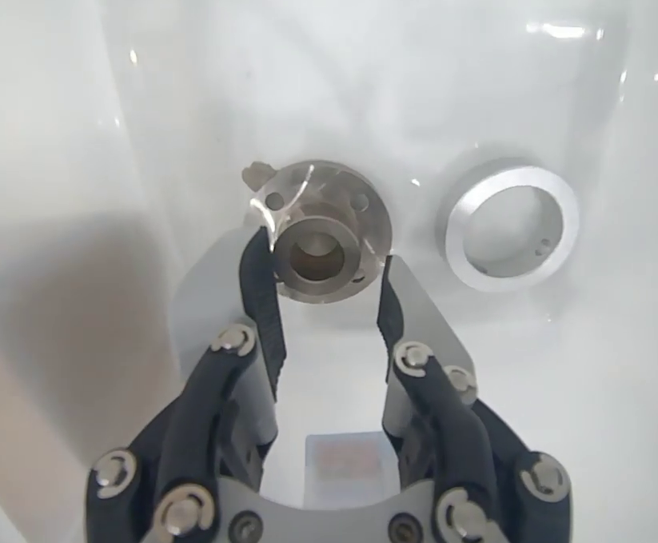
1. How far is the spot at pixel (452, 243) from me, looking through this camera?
5.7 inches.
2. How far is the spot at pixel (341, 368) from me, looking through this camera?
6.8 inches.
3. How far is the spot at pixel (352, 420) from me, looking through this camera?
7.4 inches.
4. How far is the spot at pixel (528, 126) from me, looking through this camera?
5.3 inches.
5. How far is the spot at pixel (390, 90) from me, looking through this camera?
5.0 inches.
